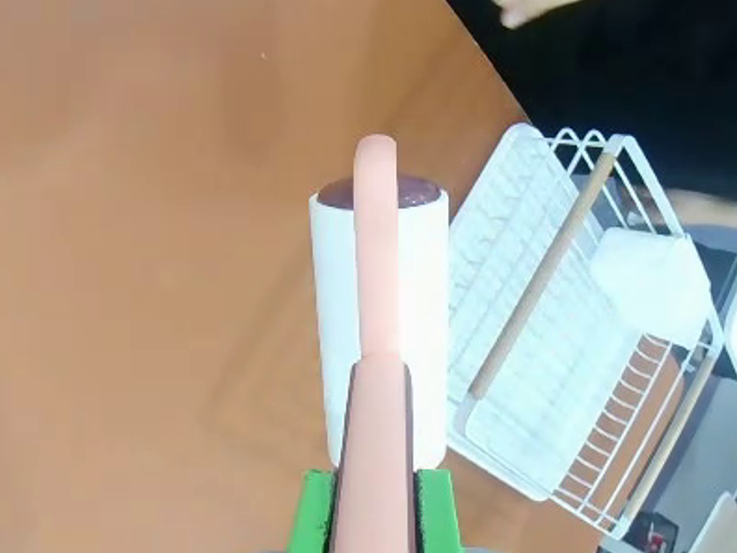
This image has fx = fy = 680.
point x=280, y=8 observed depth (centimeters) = 49
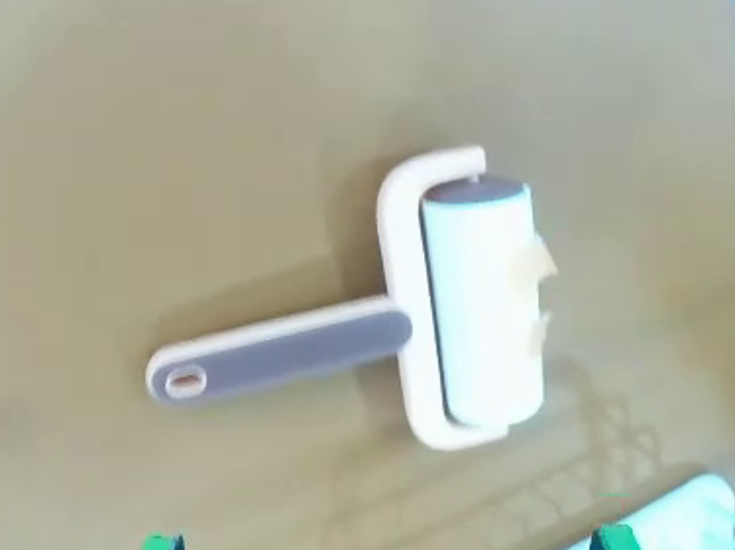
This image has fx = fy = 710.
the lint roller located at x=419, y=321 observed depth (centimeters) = 30
